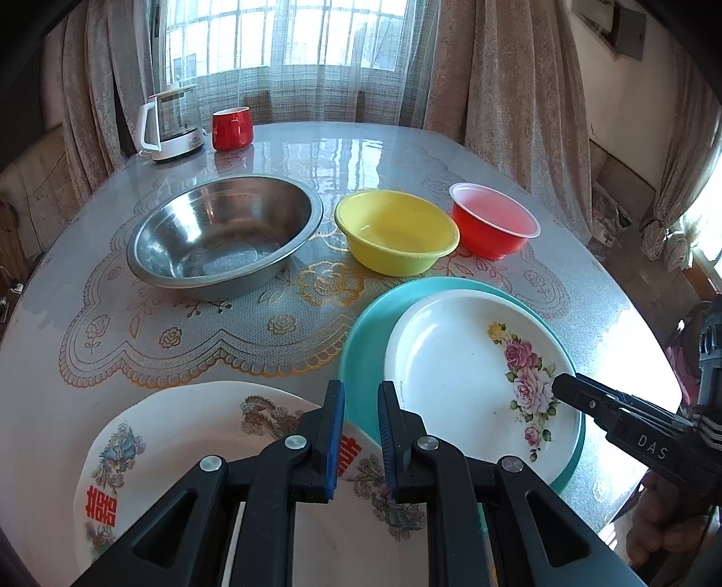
I need the actual distance from the teal plate @ [361, 343] to the white rose plate @ [474, 375], not the on-screen one. (Unit: metres) roughly 0.084 meters
I need the actual distance from pixel [335, 309] to the dragon-patterned plate @ [181, 443], not the on-screen one. (Unit: metres) roughly 0.148 meters
I need the actual distance from pixel [221, 287] to pixel [233, 96], not the on-screen one. (Unit: metres) roughly 0.979 meters
I need the actual distance from pixel [211, 157] to pixel [515, 220], not the on-screen one. (Unit: metres) roughly 0.545 meters
I need the actual distance from pixel [206, 350] to pixel [338, 205], not the on-screen one. (Unit: metres) roughly 0.170 meters
